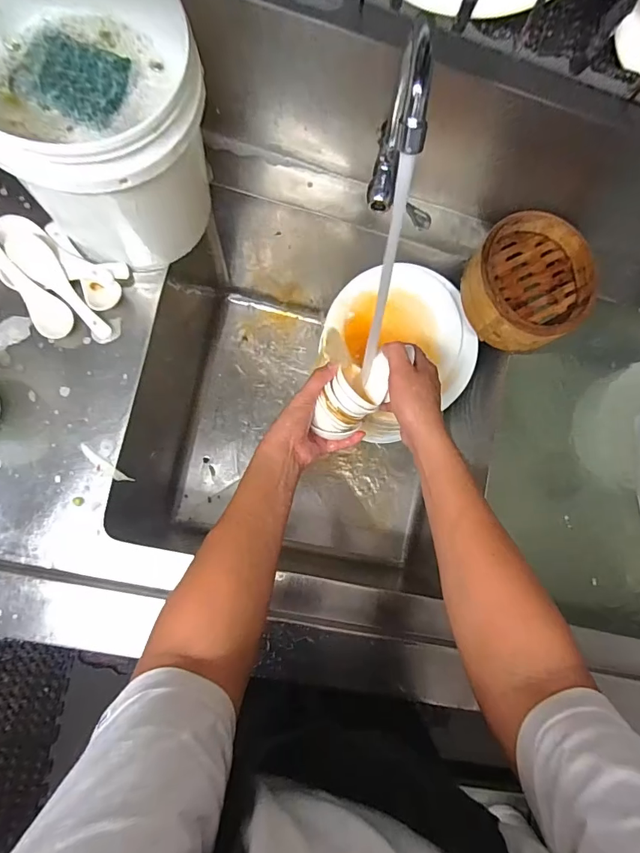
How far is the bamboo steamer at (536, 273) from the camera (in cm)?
58.3
